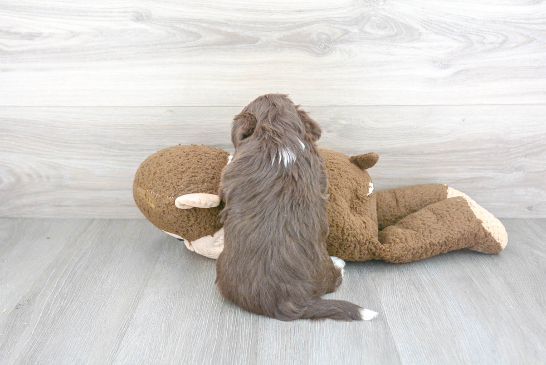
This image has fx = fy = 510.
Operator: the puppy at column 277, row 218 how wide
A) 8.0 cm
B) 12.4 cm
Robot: B) 12.4 cm
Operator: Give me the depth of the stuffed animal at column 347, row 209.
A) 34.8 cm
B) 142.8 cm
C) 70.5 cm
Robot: C) 70.5 cm
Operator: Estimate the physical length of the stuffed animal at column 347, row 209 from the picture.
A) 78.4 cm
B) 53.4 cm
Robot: B) 53.4 cm
